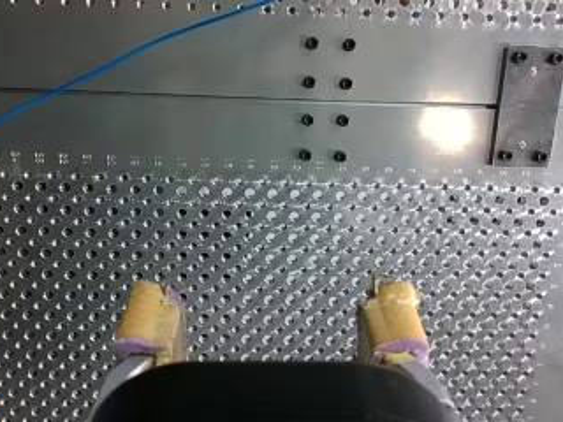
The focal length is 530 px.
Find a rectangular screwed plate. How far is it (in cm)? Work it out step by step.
Location: (528, 106)
Edge pixels: (520, 165), (535, 46)
Size in pixels = √((535 − 520)² + (165 − 46)²) = 120 px
True size ≈ 9.6 cm
Depth = focal length × true size / size in pixels = 530 × 9.6 / 120 = 42.4 cm
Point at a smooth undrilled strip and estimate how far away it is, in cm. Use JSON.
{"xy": [155, 123], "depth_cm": 43.6}
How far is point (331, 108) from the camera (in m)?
0.439
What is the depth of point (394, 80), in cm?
43.6
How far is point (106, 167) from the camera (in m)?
0.443
